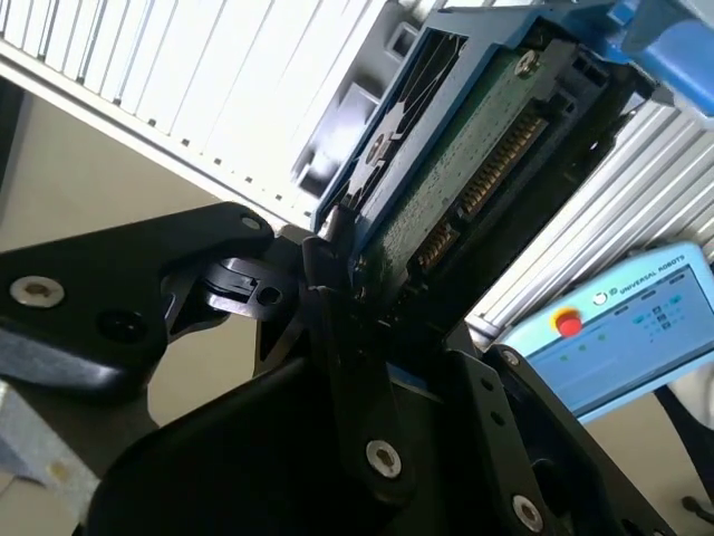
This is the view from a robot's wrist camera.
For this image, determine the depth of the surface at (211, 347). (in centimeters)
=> 178.3 centimeters
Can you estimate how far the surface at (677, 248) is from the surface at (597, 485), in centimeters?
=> 54.4 centimeters
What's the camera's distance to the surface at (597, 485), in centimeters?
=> 8.7 centimeters
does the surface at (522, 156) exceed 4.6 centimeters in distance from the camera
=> Yep
